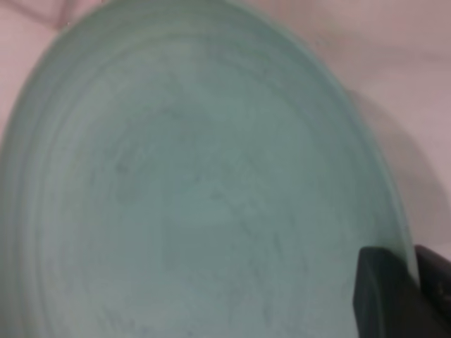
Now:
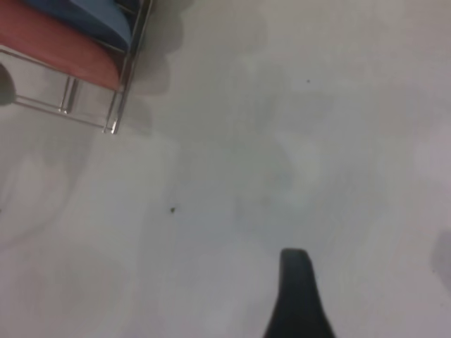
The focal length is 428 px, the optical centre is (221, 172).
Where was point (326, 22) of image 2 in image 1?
out of view
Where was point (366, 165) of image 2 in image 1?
out of view
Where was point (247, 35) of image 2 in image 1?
out of view
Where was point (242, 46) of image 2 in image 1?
out of view
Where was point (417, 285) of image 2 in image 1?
out of view
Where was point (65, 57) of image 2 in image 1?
out of view
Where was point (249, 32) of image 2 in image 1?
out of view
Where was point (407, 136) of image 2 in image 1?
out of view
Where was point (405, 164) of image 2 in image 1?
out of view
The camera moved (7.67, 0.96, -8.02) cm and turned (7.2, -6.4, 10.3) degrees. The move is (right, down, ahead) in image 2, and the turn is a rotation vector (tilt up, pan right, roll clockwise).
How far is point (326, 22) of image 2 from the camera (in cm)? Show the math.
Match in image 1: out of view, so can't triangulate
Depth by eye ≈ 29.0 cm
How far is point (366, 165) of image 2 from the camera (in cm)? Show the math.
Match in image 1: out of view, so can't triangulate
Depth by eye ≈ 26.1 cm
